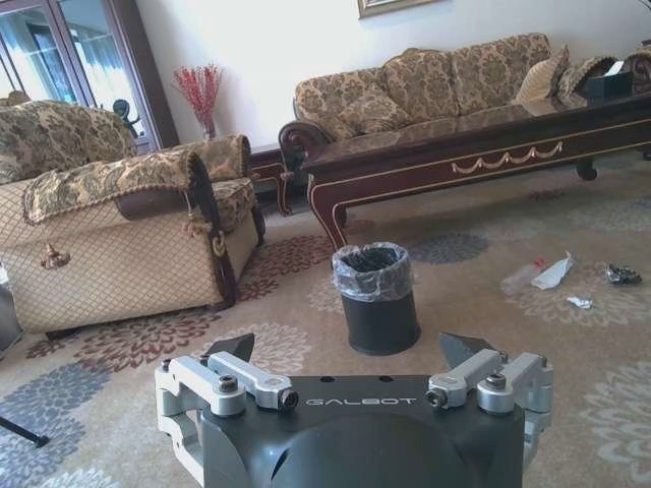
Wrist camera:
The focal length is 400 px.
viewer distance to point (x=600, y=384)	0.91 metres.
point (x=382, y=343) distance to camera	1.17 metres.
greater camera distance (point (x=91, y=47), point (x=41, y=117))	Point (x=91, y=47).
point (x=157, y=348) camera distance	1.50 metres.
